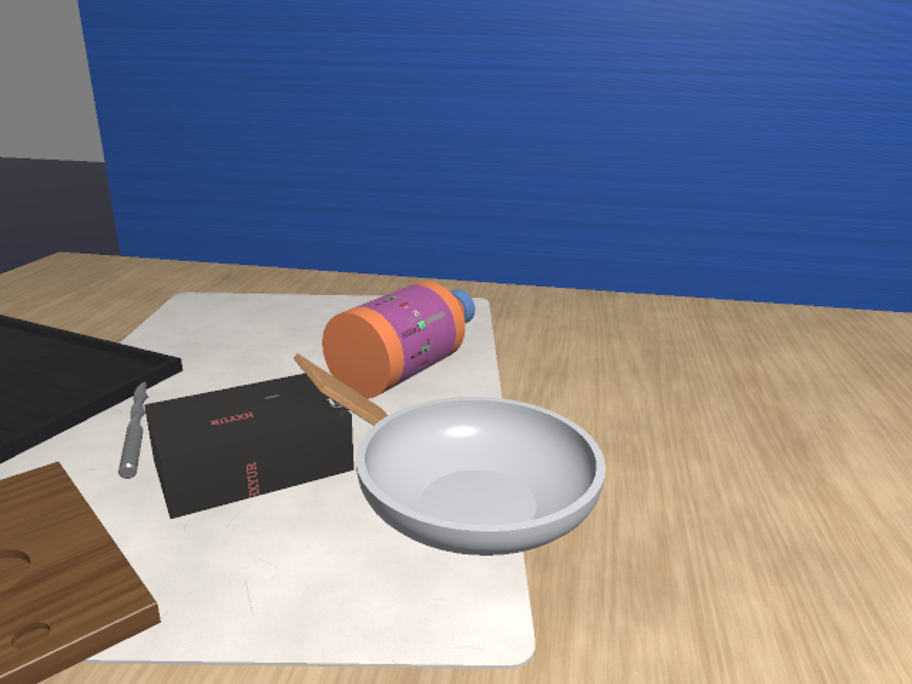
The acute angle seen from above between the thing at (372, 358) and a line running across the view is 55°.
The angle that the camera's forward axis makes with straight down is 67°.
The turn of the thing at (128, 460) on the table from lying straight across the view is 72°.
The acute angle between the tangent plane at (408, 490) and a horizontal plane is 23°.
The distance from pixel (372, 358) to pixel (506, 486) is 14.0 centimetres.
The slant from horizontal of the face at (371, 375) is 90°.
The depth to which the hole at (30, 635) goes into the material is 0.3 centimetres.
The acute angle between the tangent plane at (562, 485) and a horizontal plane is 31°.
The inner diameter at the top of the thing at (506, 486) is 12.2 centimetres.
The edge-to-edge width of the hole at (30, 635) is 1.4 centimetres.
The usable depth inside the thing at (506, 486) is 3.1 centimetres.
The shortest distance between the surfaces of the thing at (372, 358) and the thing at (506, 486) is 6.0 centimetres.
